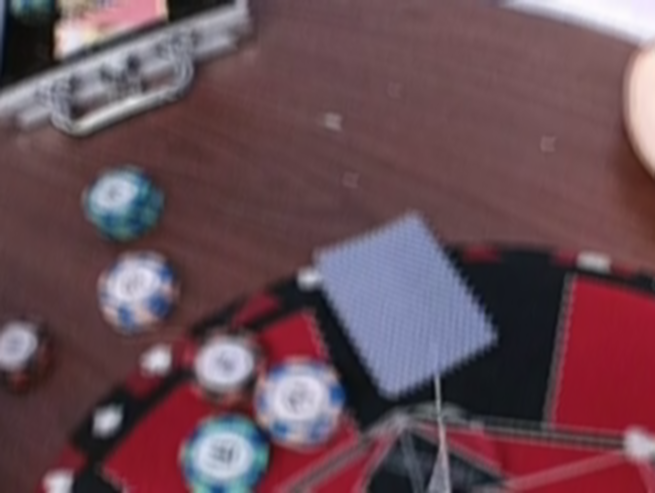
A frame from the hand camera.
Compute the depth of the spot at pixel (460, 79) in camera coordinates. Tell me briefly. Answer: It's 472 mm away.
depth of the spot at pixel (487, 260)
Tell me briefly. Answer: 374 mm or so.
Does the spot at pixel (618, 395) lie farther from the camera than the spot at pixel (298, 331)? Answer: no
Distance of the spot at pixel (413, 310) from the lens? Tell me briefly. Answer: The depth is 359 mm.
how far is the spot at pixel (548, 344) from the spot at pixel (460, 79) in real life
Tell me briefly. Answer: The distance is about 212 mm.
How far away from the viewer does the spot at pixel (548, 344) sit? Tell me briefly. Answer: Its depth is about 338 mm.
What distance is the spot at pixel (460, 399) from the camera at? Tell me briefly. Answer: Maybe 328 mm.
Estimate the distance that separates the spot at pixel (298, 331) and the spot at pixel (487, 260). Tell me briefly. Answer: 107 mm or so.
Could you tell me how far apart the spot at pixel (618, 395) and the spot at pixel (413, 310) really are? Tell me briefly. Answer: I'd say 110 mm.
